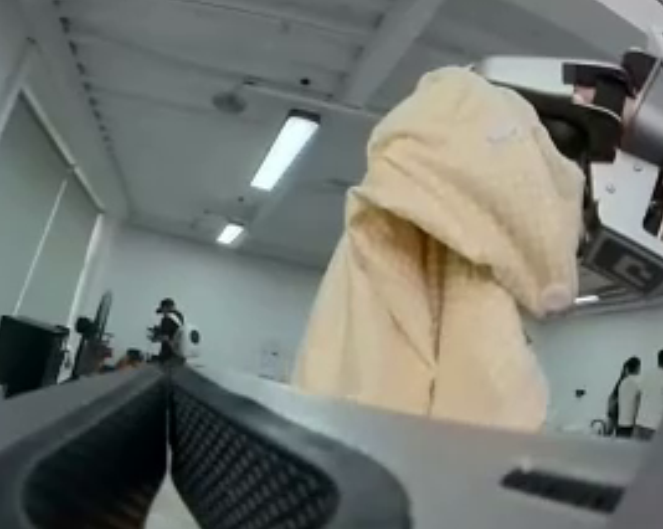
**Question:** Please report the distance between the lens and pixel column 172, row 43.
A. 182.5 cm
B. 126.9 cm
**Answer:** A

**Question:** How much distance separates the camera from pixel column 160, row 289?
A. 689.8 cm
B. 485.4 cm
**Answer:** B

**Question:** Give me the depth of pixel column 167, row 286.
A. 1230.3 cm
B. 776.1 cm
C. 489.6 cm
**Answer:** C

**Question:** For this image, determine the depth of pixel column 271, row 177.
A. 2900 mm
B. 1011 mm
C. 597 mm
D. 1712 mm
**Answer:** A

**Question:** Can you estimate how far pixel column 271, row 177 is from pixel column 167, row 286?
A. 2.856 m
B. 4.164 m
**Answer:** A

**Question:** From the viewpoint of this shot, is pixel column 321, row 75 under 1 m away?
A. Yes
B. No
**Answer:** B

